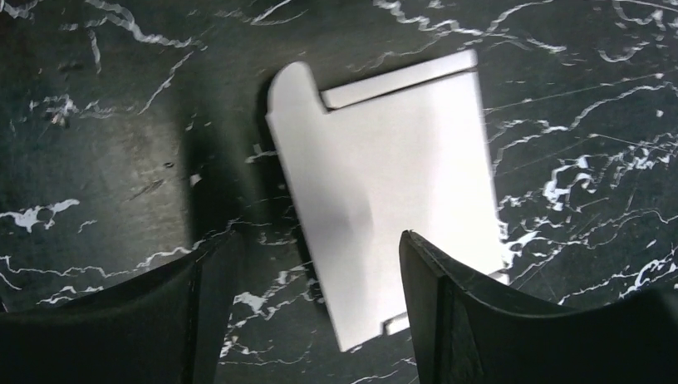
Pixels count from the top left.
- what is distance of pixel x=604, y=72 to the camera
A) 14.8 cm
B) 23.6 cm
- B
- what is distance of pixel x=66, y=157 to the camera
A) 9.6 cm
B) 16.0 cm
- B
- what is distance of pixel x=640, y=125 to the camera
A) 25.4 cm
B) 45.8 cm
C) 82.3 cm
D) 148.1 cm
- A
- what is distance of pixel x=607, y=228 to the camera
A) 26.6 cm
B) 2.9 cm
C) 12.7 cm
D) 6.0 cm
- A
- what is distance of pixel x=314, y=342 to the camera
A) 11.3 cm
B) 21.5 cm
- B
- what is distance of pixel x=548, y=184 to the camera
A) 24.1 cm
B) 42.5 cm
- A
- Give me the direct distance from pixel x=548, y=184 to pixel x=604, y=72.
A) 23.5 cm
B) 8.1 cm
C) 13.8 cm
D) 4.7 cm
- B
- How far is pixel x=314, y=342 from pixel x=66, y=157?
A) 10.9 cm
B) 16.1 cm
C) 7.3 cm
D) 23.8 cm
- B
